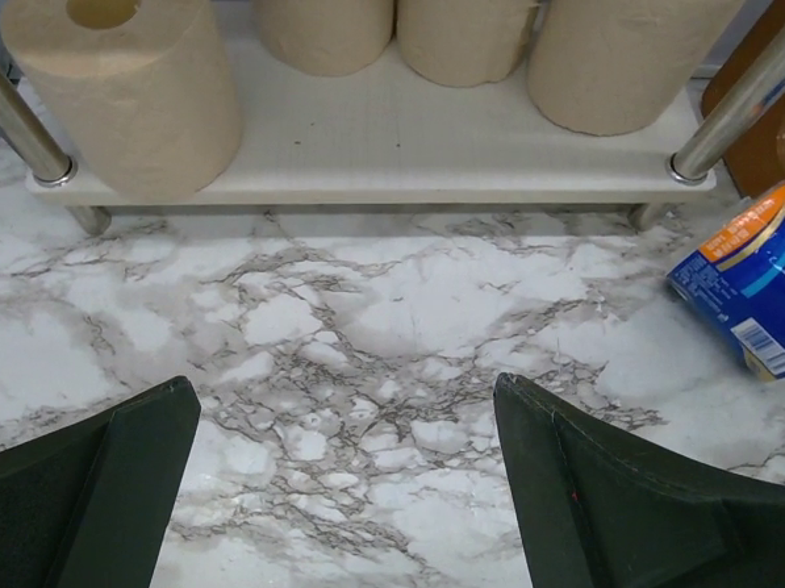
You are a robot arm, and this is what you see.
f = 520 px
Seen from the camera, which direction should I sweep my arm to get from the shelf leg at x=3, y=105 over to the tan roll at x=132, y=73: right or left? Right
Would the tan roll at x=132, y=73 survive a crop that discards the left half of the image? No
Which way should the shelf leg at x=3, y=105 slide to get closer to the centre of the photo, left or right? Right
